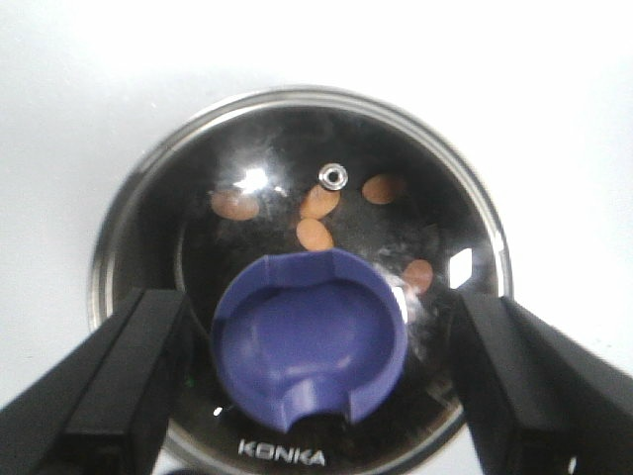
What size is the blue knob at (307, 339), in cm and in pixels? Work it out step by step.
Physical size ≈ 5.9 cm
Edge pixels: (213, 352), (405, 327)
Size in pixels = √((405 − 213)² + (352 − 327)²) = 194 px
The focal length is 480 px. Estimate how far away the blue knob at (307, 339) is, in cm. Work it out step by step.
Depth = focal length × physical size ÷ size in pixels = 480 × 5.9 ÷ 194 = 14.6 cm
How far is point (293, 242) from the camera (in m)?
0.271
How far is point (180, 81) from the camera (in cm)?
26.8
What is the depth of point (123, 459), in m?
0.068
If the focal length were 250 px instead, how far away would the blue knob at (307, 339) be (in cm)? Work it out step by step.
Depth = focal length × physical size ÷ size in pixels = 250 × 5.9 ÷ 194 = 7.6 cm
